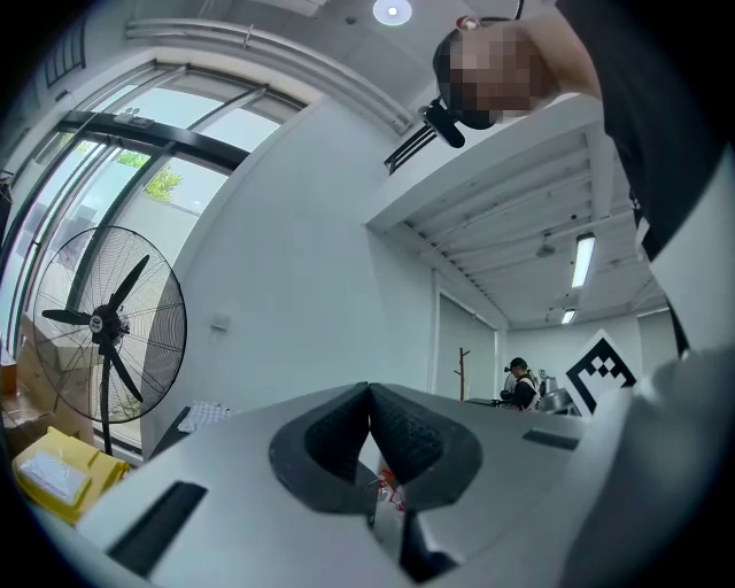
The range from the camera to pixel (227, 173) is five feet.
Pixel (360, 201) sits six feet from the camera.
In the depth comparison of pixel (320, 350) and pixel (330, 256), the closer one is pixel (320, 350).
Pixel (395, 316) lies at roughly six feet from the camera.
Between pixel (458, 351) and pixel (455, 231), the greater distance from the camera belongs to pixel (458, 351).
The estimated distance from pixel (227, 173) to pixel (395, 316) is eight feet.
